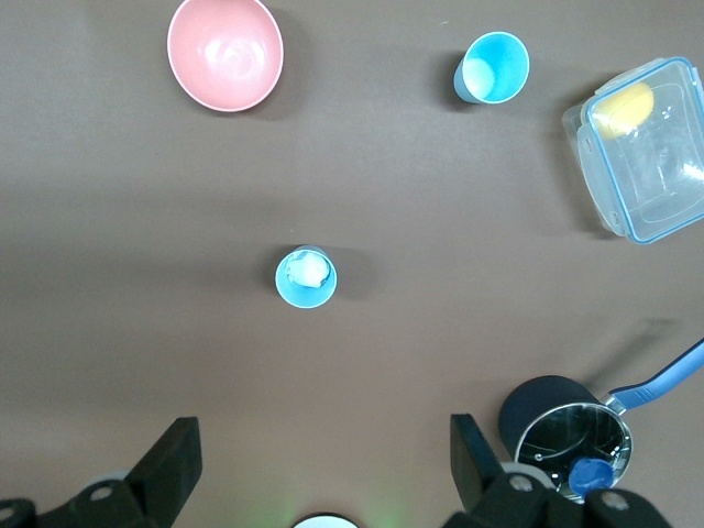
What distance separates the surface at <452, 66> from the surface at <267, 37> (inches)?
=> roughly 9.4 inches
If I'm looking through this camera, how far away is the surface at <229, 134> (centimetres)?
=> roughly 56.6 centimetres
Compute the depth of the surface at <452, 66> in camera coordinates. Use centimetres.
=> roughly 55.4 centimetres
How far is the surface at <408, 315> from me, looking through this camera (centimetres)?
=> roughly 63.5 centimetres
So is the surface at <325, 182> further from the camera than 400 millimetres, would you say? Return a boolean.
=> true
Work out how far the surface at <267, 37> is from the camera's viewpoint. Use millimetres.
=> roughly 512 millimetres
